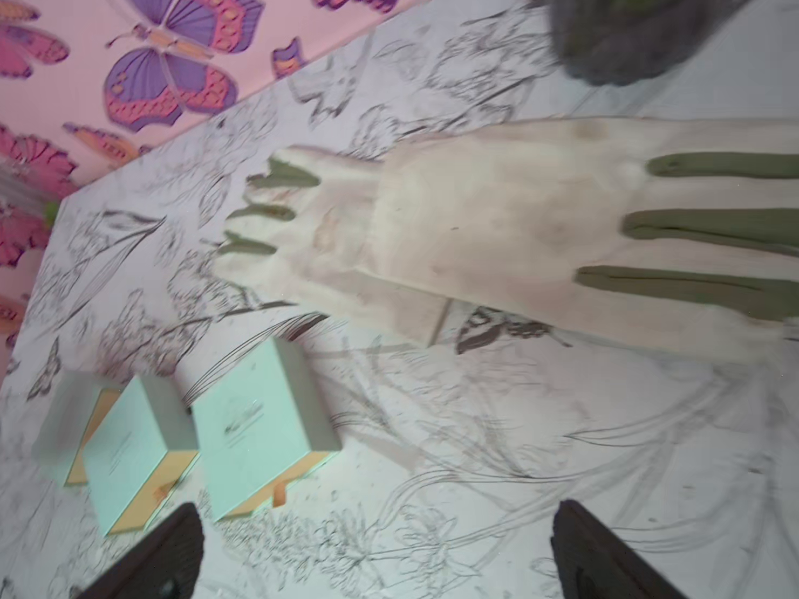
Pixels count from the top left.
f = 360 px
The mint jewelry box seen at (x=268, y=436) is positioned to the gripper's left.
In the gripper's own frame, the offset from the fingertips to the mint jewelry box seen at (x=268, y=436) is 7.6 cm left, 9.3 cm down and 12.6 cm forward.
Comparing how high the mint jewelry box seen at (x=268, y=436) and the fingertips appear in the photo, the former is higher.
